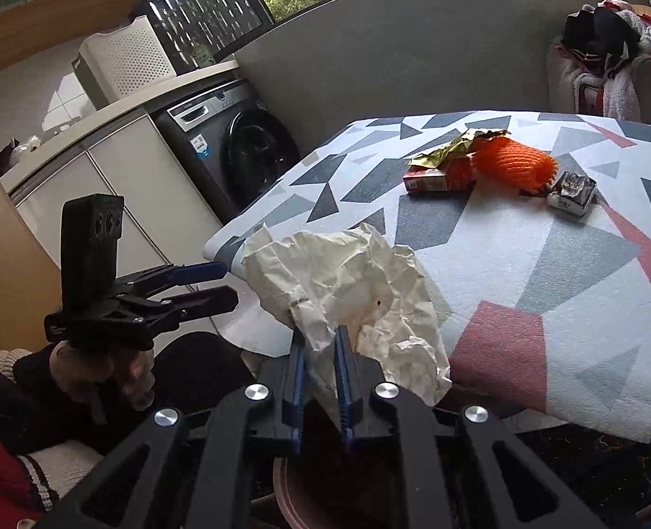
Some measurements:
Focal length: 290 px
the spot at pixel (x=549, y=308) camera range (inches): 6.9
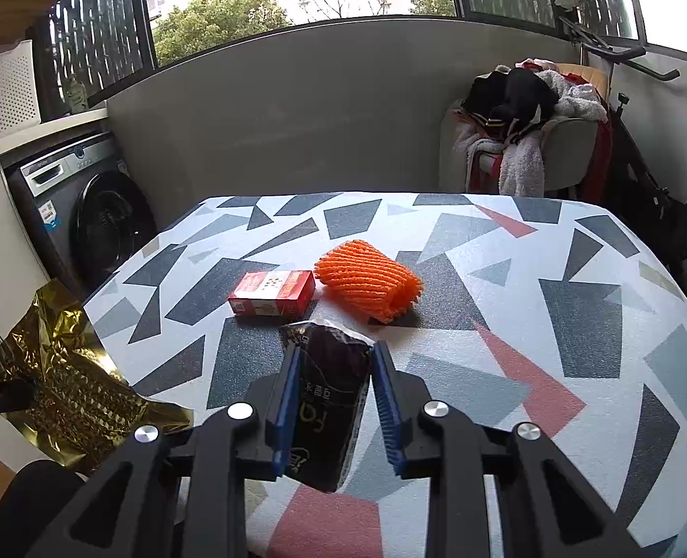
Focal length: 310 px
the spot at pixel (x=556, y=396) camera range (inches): 7.5
